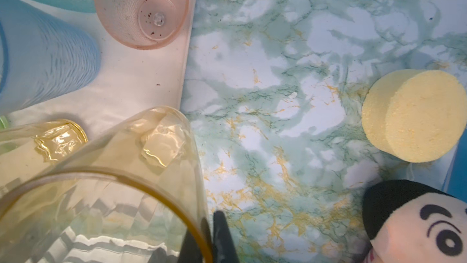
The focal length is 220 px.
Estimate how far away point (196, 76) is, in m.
0.260
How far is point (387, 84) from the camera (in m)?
0.258
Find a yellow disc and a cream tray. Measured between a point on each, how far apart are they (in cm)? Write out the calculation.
Yellow disc: at (414, 116), depth ≈ 24.4 cm
Cream tray: at (137, 79), depth ≈ 25.4 cm
Difference across the image ≈ 31.4 cm
Depth difference = 25.4 − 24.4 = 1.0 cm
Distance = √(difference across the image² + depth difference²) = √(31.4² + 1.0²) = 31.4 cm
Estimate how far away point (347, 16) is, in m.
0.262
